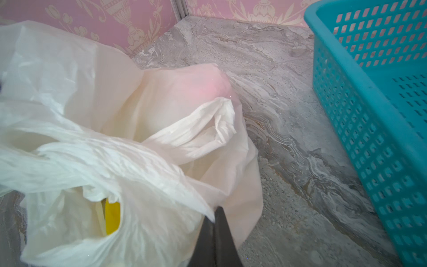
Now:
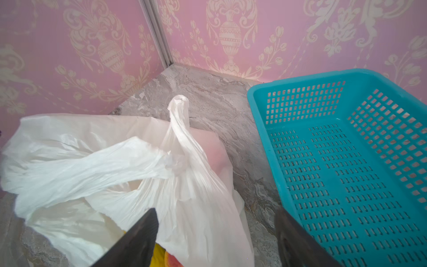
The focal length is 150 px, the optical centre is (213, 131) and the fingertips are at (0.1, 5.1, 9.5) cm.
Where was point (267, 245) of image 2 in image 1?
[336, 250]
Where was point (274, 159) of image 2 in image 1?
[385, 101]
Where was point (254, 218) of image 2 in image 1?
[310, 206]
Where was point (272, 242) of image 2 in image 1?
[345, 246]
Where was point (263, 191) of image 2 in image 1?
[322, 168]
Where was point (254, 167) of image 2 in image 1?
[304, 134]
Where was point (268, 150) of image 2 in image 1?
[368, 86]
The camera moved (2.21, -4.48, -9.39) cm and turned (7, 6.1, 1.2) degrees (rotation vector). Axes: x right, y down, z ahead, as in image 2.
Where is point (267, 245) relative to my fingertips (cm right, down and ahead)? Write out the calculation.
Same point in image 1: (336, 250)
Lens distortion: small
With the camera's turn undone = (336, 250) rotated by (-7, -6.1, -1.2) degrees = (325, 269)
Shift in x = 325 - 267 = 58 px
Pixels from centre = 325 - 213 = 112 px
Depth = (focal length * move right - pixels from centre * move ahead) / shift = (150 * 2.21 - 112 * (-9.39)) / 58 = (331.5 - (-1051.68)) / 58 = 1383.18 / 58 = 23.8 cm
Right of the camera ~ 8.6 cm
Down from the camera ~ 17.0 cm
Offset = (right, down, depth) - fingertips = (8.6, 17.0, 23.8) - (0.1, 5.1, 9.5) = (8.5, 11.9, 14.3) cm
Would closing now pinch that exact spot? no
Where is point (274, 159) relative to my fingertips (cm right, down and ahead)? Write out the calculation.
Same point in image 1: (385, 101)
Lens distortion: small
With the camera's turn undone = (385, 101) rotated by (-7, -6.1, -1.2) degrees = (349, 119)
Shift in x = 349 - 274 = 75 px
Pixels from centre = 349 - 213 = 136 px
Depth = (focal length * move right - pixels from centre * move ahead) / shift = (150 * 2.21 - 136 * (-9.39)) / 75 = (331.5 - (-1277.04)) / 75 = 1608.54 / 75 = 21.4 cm
Right of the camera ~ 8.8 cm
Down from the camera ~ 3.7 cm
Offset = (right, down, depth) - fingertips = (8.8, 3.7, 21.4) - (0.1, 5.1, 9.5) = (8.7, -1.4, 11.9) cm
Would closing now pinch that exact spot? no
